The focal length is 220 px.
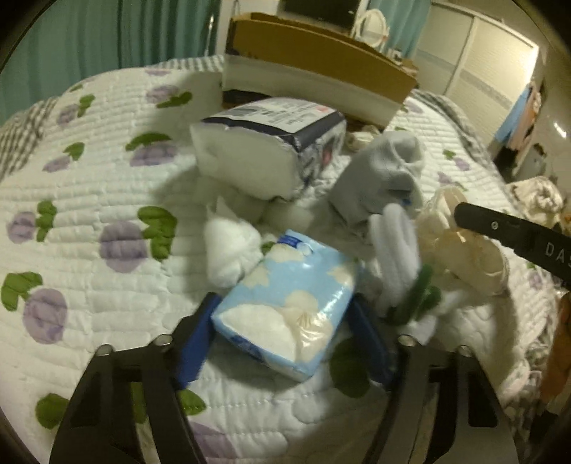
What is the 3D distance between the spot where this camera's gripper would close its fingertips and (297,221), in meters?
0.05

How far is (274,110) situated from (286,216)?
3.10 inches

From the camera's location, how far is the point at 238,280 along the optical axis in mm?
119

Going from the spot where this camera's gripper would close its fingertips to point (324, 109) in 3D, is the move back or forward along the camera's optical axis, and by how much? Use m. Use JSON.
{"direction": "forward", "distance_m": 0.037}

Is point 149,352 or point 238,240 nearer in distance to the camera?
point 149,352

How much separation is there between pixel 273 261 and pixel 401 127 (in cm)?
36.0

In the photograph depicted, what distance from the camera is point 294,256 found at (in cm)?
11.6

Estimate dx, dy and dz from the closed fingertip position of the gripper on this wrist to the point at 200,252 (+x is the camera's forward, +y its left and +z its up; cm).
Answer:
(1.4, 5.7, 2.6)

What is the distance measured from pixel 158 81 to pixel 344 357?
1.240 ft

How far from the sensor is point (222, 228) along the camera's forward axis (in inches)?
4.99

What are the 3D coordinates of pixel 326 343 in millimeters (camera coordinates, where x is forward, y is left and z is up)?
(87, -18, -45)

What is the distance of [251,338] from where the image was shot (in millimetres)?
86

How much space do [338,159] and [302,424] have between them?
223mm

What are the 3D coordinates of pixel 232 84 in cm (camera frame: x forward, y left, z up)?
(18.6, 5.3, 16.5)

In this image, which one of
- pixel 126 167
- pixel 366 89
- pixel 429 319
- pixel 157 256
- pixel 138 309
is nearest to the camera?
pixel 429 319

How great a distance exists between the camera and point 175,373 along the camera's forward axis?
0.06 m

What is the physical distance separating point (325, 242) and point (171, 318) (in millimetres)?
117

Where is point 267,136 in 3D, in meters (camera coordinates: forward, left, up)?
(0.113, 0.009, 0.058)

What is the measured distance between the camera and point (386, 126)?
0.24 meters

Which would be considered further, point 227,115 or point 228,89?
point 228,89

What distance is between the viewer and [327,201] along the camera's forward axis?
0.18 meters

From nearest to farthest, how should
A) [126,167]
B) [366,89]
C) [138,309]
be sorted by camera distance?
1. [138,309]
2. [126,167]
3. [366,89]

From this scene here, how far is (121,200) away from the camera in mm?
145

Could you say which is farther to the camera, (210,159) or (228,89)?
(228,89)

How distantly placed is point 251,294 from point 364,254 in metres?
0.09

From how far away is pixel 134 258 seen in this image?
0.13 m

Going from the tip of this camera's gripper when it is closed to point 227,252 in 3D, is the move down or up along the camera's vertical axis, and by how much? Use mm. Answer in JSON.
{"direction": "up", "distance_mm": 28}
